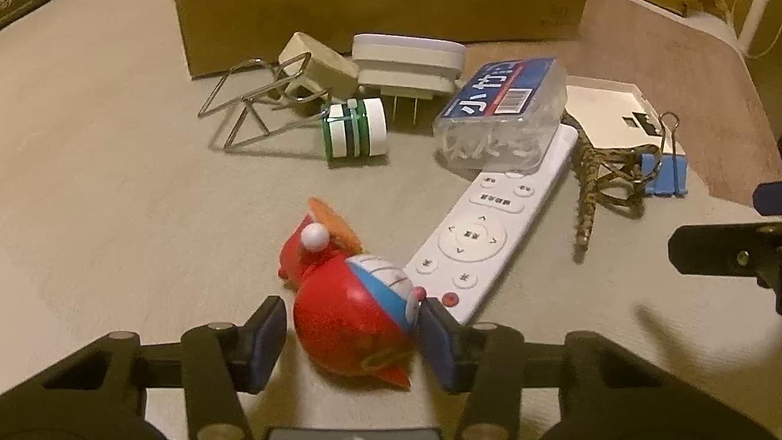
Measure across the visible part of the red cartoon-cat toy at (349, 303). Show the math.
True span: about 4.2 cm
Endpoints: (306, 353), (386, 262)
Apparent span = sqrt((386 - 306)^2 + (353 - 262)^2) = 121 px
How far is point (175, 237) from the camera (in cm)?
20.8
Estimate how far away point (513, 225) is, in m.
0.193
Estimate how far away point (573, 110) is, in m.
0.286
